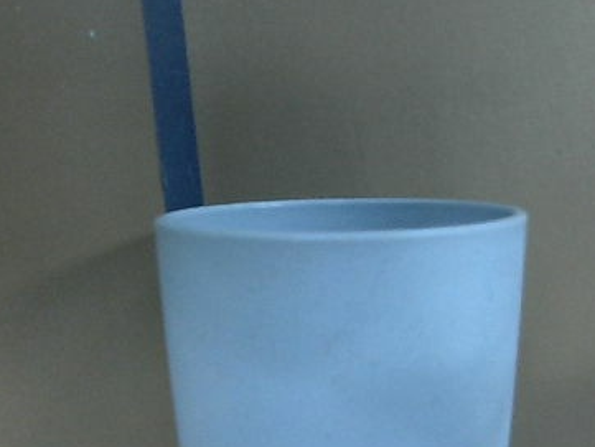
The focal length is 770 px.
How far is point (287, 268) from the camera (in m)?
0.143
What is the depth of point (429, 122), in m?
0.214
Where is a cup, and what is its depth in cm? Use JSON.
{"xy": [345, 330], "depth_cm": 14.3}
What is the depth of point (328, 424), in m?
0.146
